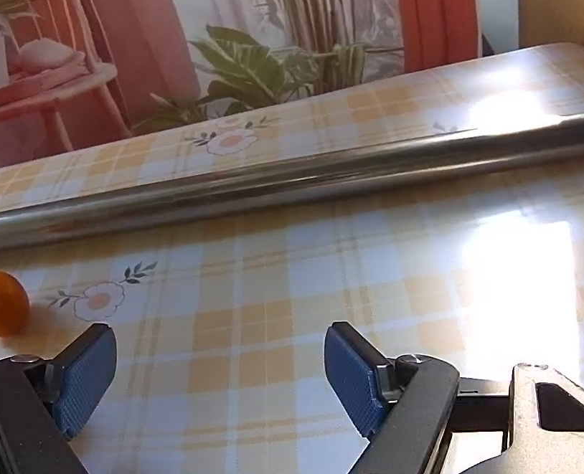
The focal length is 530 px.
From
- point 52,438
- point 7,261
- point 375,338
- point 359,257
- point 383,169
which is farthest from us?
point 7,261

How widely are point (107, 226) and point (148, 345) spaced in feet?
0.314

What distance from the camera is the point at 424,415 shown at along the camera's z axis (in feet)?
0.261

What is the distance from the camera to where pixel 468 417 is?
9.0cm

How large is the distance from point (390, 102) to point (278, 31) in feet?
1.022

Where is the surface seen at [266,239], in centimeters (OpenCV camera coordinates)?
(-1.4, 0.2, 30.2)

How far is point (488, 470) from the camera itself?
0.063 m

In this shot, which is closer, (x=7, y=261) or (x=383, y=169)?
(x=383, y=169)

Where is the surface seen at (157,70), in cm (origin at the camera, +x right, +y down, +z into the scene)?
(-18.2, -22.9, 69.9)

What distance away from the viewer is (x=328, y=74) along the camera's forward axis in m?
0.683

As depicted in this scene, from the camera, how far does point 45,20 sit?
635 mm

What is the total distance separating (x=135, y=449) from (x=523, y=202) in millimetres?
236

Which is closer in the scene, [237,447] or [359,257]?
[237,447]

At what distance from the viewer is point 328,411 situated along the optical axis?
8.46 inches

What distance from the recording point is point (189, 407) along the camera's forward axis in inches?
8.93

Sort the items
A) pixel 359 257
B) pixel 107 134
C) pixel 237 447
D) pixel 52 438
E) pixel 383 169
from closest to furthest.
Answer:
1. pixel 52 438
2. pixel 237 447
3. pixel 359 257
4. pixel 383 169
5. pixel 107 134

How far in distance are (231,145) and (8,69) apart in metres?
0.493

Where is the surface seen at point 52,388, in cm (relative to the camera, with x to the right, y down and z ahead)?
(-4.5, 3.0, 9.3)

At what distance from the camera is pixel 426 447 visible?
0.071 meters

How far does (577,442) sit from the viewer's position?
67 millimetres

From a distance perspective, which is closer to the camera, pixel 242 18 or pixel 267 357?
pixel 267 357

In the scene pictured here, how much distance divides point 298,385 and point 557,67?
0.346 meters

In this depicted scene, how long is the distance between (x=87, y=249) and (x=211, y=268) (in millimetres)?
91
